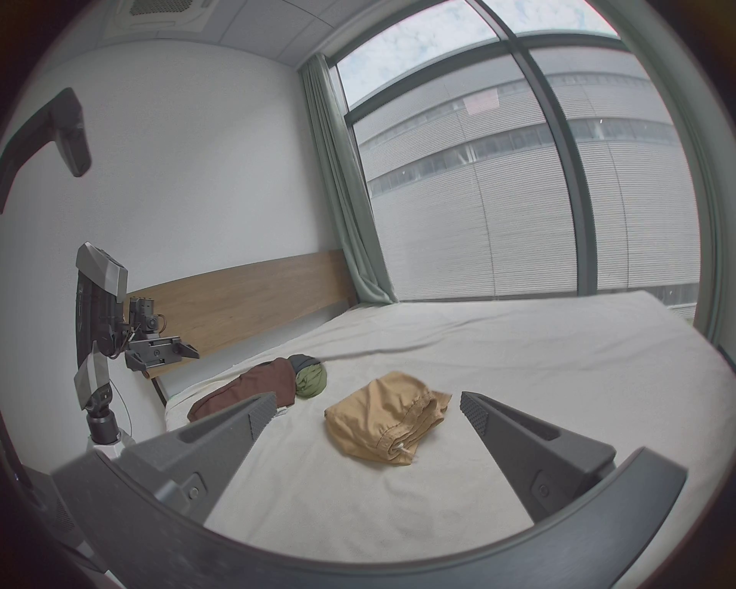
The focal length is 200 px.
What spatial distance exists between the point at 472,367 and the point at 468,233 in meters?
0.905

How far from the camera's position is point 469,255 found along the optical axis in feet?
3.801

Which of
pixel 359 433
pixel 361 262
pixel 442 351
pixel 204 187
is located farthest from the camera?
pixel 361 262

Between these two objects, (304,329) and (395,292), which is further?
(395,292)

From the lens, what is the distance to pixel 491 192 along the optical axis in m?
0.988

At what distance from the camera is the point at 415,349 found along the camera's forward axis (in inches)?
28.54

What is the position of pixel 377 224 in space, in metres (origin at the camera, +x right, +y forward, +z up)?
(0.074, 1.467, 0.539)

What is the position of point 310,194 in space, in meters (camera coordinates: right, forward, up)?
(-0.447, 1.427, 0.792)

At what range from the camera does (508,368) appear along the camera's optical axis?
18.54 inches

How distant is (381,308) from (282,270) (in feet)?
2.306

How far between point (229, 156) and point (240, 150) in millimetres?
94

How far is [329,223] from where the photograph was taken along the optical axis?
155.2 centimetres

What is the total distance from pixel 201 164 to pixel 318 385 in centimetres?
135.8

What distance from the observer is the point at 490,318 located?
82.3 centimetres

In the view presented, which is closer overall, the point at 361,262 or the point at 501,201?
the point at 501,201

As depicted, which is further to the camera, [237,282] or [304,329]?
[304,329]

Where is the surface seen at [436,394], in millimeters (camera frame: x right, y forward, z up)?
(168, 441, -241)

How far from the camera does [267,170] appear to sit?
3.812 feet

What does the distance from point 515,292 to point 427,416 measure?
1.078 m

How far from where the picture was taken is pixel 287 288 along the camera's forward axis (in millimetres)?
1192

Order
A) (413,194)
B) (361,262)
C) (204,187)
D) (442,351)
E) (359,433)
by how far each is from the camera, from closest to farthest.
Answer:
1. (359,433)
2. (442,351)
3. (204,187)
4. (413,194)
5. (361,262)

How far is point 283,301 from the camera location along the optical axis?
1.159 metres

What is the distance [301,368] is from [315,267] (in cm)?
85.0
